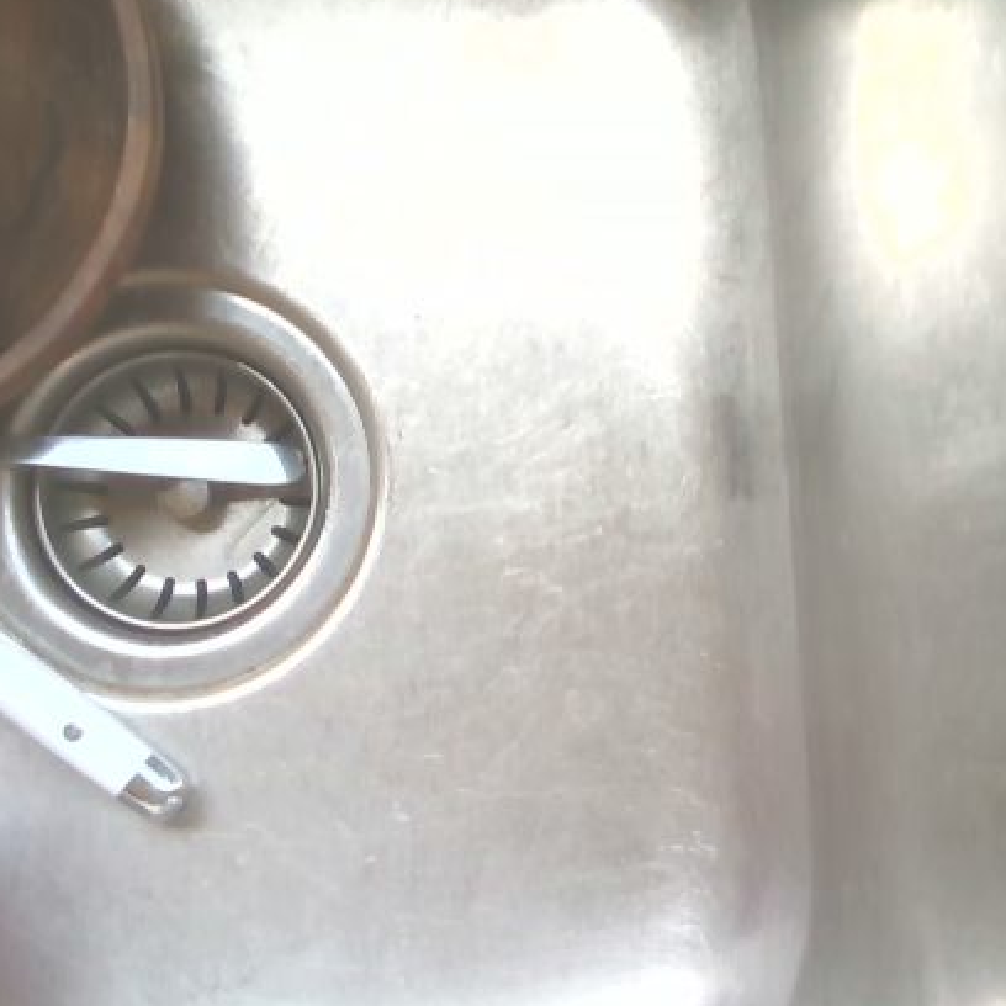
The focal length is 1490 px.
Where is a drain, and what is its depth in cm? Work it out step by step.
Location: (183, 556)
Opposite edges: (150, 355), (204, 625)
Size in the image = √((204 − 150)² + (625 − 355)²) = 275 px
Physical size ≈ 7.2 cm
Distance = focal length × physical size ÷ size in the image = 1490 × 7.2 ÷ 275 = 39.0 cm
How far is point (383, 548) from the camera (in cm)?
38.8
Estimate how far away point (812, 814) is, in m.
0.378
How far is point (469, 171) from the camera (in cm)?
39.5
